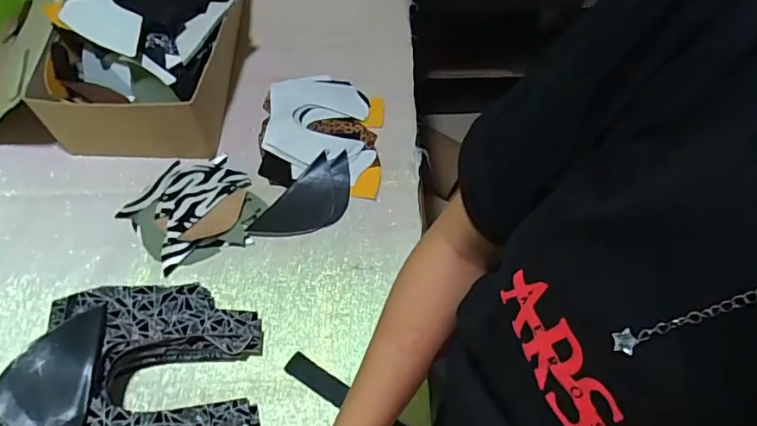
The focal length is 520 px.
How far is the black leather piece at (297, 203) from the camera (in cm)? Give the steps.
Endpoints: (259, 236), (345, 151)
True size ≈ 15.3 cm
Size in the image = sqrt((345 - 259)^2 + (236 - 151)^2) = 121 px
Depth = focal length * true size / size in the image = 520 * 15.3 / 121 = 65.8 cm
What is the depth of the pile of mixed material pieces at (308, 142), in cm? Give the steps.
Endpoints: (351, 84), (352, 194)
True size ≈ 14.9 cm
Size in the image = sqrt((352 - 351)^2 + (194 - 84)^2) = 110 px
Depth = focal length * true size / size in the image = 520 * 14.9 / 110 = 70.4 cm
